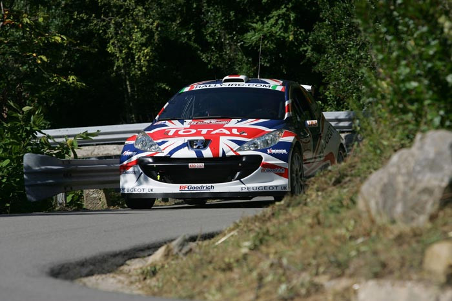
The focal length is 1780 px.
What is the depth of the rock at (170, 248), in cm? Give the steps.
Opposite edges: (146, 262), (189, 238)
True span ≈ 37.8 cm
Span in the image = √((189 - 146)² + (262 - 238)²) = 49 px
Distance = focal length × true span / span in the image = 1780 × 37.8 / 49 = 1373.1 cm
